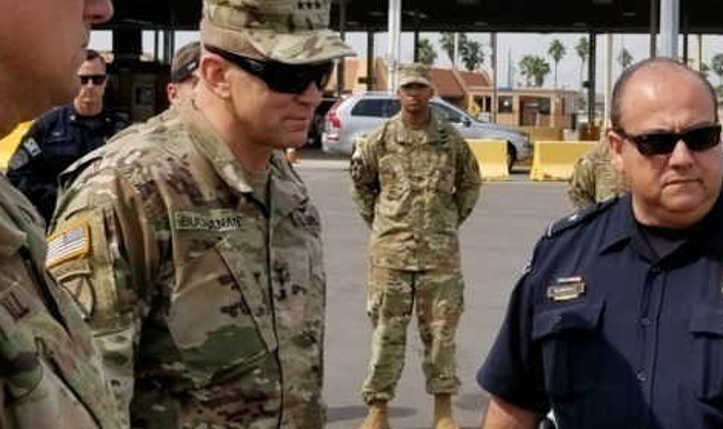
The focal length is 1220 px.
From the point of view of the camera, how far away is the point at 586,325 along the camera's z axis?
9.26ft

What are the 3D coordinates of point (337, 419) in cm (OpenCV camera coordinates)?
(-13, 115, 695)

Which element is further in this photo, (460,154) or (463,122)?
(463,122)

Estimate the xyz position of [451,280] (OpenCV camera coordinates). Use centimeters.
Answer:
(52, 38, 696)

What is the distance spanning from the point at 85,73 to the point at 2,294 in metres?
5.76

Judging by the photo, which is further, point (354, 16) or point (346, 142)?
point (354, 16)

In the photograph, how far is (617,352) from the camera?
9.14 feet

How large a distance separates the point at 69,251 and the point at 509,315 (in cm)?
108

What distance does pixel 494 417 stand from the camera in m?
3.08

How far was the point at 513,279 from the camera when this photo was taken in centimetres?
1195

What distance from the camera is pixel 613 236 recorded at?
296 cm

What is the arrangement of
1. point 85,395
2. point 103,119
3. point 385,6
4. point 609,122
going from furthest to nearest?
point 385,6 > point 103,119 > point 609,122 > point 85,395

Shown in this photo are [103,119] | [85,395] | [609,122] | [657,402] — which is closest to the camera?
[85,395]

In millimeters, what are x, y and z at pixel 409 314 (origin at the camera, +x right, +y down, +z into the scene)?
(280, 573, 7008)

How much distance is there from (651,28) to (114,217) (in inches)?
1239

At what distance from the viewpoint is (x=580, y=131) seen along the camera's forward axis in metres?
33.5

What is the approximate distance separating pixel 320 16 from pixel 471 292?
7930mm

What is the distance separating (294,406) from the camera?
2.84 metres

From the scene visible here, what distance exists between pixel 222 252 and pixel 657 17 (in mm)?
33288

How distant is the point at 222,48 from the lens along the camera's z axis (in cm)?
311

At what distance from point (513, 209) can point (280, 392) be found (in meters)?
15.6

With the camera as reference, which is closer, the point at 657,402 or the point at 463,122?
the point at 657,402

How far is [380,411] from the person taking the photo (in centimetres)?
654
